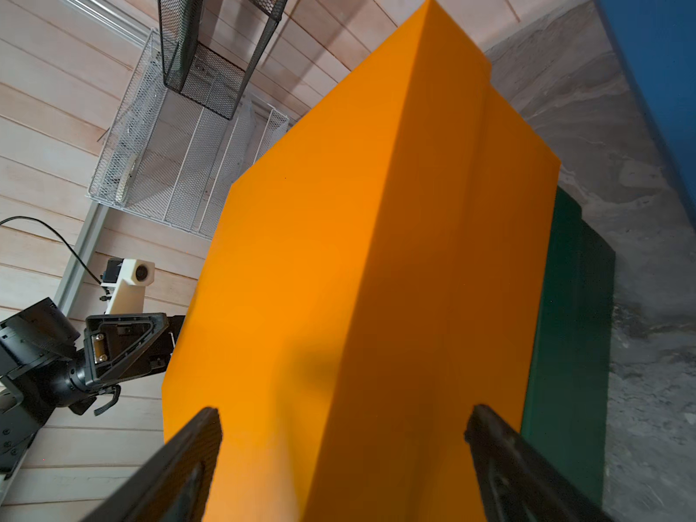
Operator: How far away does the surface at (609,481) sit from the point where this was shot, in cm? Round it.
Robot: Depth: 20 cm.
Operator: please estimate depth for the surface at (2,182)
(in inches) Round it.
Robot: It's roughly 20 in from the lens.
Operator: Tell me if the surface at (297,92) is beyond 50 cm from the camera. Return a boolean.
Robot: True
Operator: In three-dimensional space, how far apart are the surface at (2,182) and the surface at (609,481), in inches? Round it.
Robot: approx 35 in
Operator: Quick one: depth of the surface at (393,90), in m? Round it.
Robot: I'd say 0.10 m.
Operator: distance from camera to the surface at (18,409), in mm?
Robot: About 322 mm.
